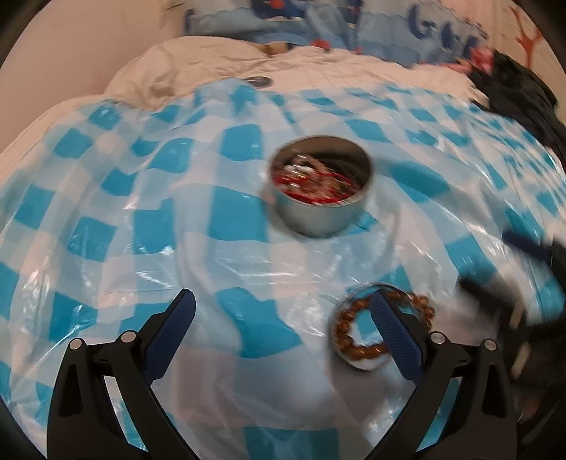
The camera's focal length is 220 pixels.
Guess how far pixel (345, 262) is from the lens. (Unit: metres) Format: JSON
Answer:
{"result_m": 0.182}
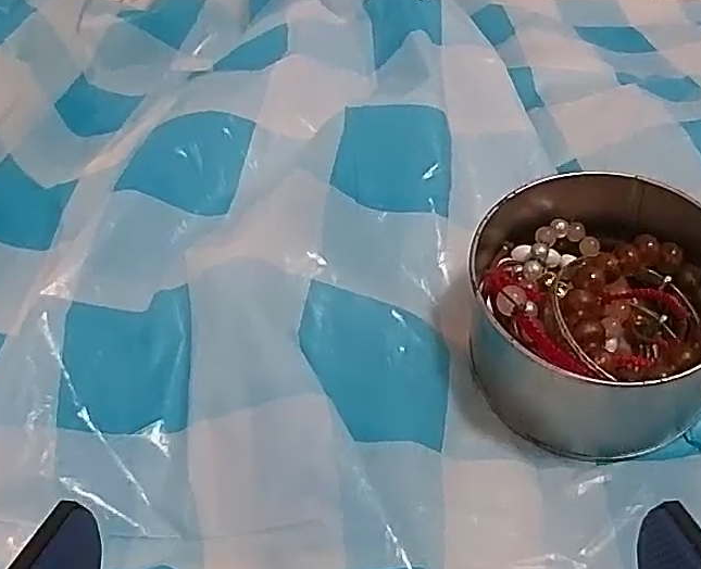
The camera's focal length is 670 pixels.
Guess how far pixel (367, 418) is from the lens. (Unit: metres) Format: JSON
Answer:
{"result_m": 0.219}
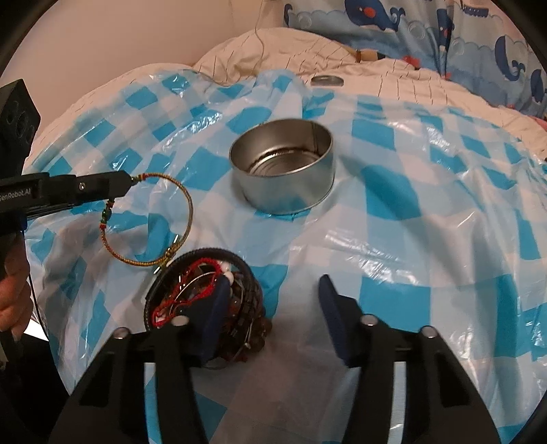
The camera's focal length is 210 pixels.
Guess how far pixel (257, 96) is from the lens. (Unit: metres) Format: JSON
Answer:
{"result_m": 0.333}
